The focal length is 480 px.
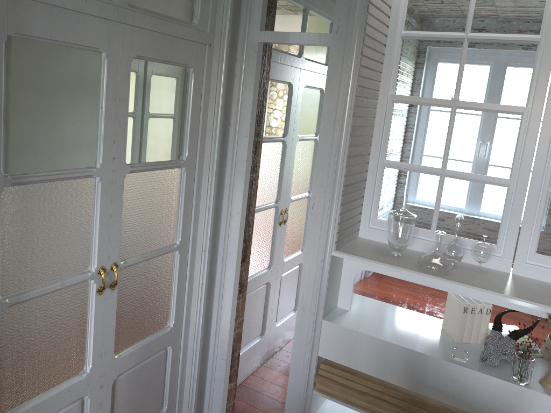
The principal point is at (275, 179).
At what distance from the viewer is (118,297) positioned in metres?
2.03

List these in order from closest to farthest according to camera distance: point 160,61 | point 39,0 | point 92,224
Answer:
point 39,0 < point 92,224 < point 160,61

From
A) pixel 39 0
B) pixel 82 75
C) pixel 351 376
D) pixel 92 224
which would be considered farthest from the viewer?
pixel 351 376

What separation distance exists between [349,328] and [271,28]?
1481mm

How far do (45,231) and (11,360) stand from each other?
0.45 m

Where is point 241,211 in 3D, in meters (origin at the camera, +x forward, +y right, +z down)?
(2.45, -0.18, 0.16)

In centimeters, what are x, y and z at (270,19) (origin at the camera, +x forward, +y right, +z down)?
(231, -2, -78)

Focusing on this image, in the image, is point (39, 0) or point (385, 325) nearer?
point (39, 0)

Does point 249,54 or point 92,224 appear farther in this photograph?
point 249,54

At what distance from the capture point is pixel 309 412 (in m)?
2.37

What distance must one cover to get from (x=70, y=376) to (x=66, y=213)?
2.20ft

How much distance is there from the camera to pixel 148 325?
224 centimetres

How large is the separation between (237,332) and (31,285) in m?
1.36

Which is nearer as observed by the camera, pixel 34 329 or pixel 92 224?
pixel 34 329

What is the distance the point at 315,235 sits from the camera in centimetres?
226

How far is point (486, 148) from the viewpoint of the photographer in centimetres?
220

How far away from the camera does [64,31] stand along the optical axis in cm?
157

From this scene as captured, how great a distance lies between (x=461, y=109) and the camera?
7.33 ft

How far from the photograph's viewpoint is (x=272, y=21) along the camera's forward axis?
2.31 m

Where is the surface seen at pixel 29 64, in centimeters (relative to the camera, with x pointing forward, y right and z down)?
(150, -77, -36)

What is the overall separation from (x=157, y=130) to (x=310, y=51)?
1.55 metres

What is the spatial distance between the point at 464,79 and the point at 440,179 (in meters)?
0.48

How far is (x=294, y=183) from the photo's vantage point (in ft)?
11.1
